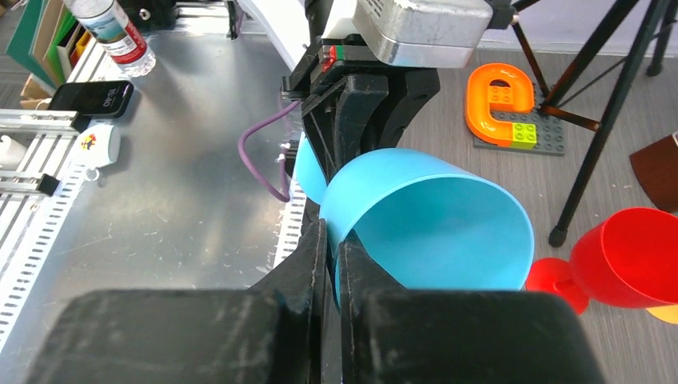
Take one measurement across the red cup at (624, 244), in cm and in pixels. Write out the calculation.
Physical span ≈ 8.3 cm
Opposite edges: (624, 210), (624, 306)
Span in the image = 306 - 210 = 96 px
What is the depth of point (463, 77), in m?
0.575
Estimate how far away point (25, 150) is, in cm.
58.5
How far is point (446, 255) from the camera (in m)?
0.162
